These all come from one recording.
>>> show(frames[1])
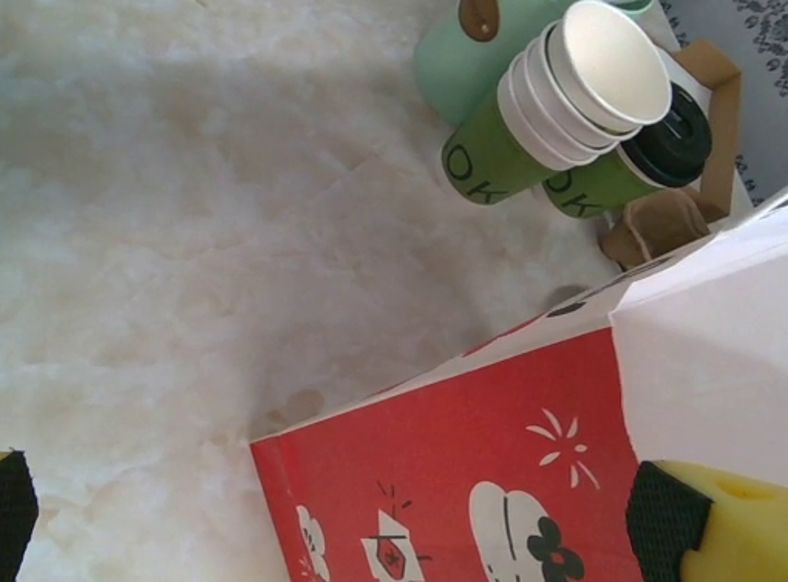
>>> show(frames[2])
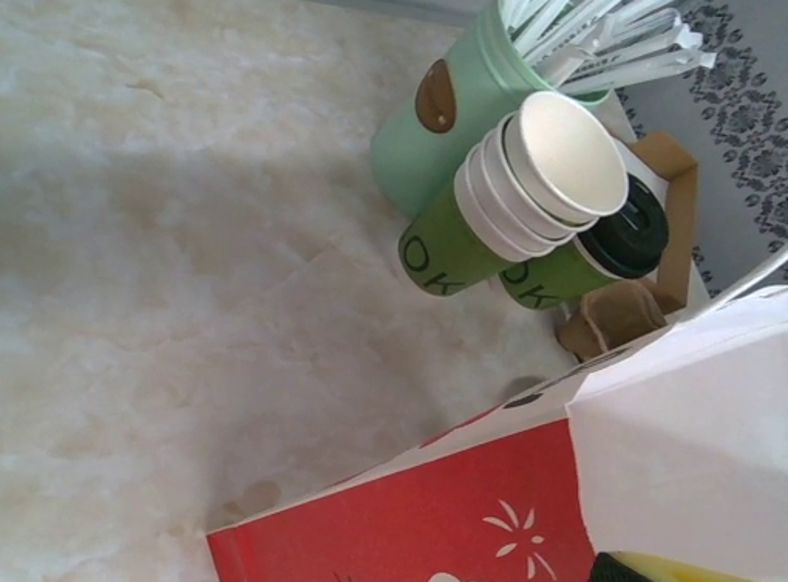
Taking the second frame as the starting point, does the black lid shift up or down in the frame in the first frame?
up
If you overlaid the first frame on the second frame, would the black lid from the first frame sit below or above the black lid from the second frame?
above
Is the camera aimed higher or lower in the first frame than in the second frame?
lower
